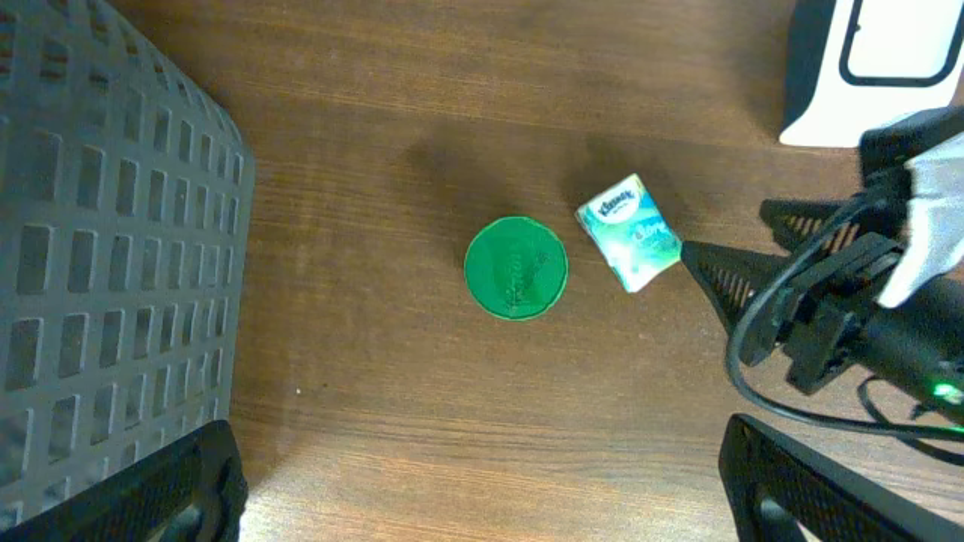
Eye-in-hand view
(1) Looking through the gripper camera, what's the vertical distance between the gripper's aim line and the grey basket at (128, 163) (m)? Leave out the unit. Count down as positive.
Solution: -0.015
(2) Are your fingers closer to the green-lidded jar at (517, 262) or the teal packet at (621, 219)?
Solution: green-lidded jar
(3) would 0.1m of forward travel leave the gripper short of the grey basket at (128, 163)
Solution: yes
(4) Which side would I find the grey basket at (128, 163) on relative to my fingers, left or right?
Solution: left
